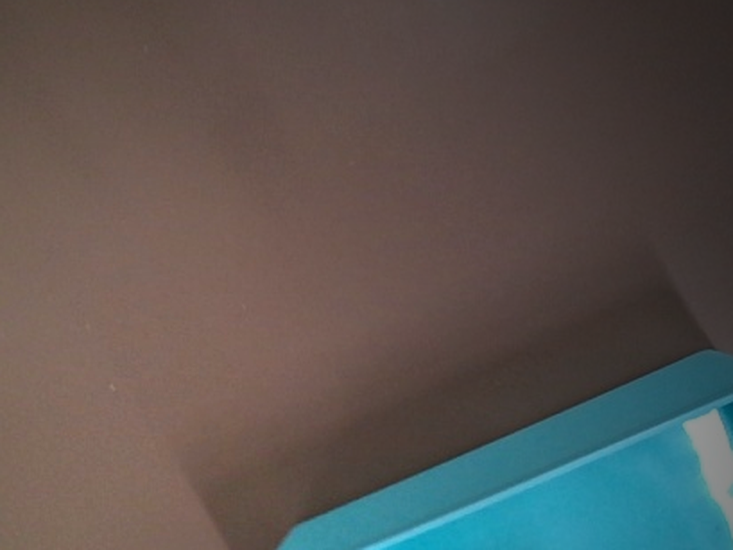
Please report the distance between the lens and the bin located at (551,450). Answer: 357 millimetres
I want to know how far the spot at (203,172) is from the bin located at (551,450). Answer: 262 millimetres
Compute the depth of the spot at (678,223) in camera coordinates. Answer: 406 millimetres
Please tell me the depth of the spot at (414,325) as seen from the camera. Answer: 430 millimetres
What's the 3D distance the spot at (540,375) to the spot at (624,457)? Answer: 76 millimetres
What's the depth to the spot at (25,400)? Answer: 465 millimetres
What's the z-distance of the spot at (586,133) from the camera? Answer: 407 millimetres
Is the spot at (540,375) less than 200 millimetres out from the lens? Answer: No
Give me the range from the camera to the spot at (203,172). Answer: 434 millimetres
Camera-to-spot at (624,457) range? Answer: 426 millimetres
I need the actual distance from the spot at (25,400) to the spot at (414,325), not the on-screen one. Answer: 268 millimetres
